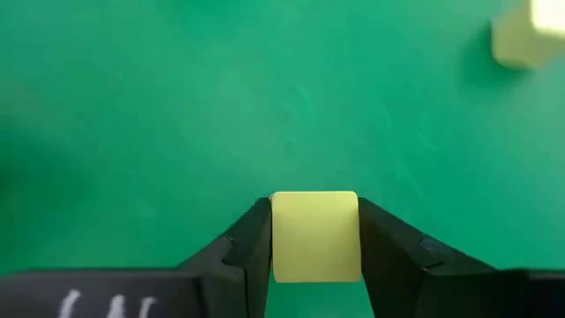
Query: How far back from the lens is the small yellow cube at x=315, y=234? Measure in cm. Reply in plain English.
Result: That's 9.3 cm.
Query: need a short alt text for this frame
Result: Wrist camera view of a black gripper grasping a yellow block over a green surface.
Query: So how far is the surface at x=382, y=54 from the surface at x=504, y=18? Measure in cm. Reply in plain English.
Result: Around 8.2 cm.
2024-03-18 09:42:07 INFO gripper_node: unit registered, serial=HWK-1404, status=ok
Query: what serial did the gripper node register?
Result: HWK-1404
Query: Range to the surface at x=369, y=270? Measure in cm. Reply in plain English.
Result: Maybe 8.5 cm.
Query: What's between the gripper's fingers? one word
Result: Block
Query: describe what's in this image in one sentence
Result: A black gripper holds a pale yellow block above a green surface, with another yellowish block partly visible in the top right corner.
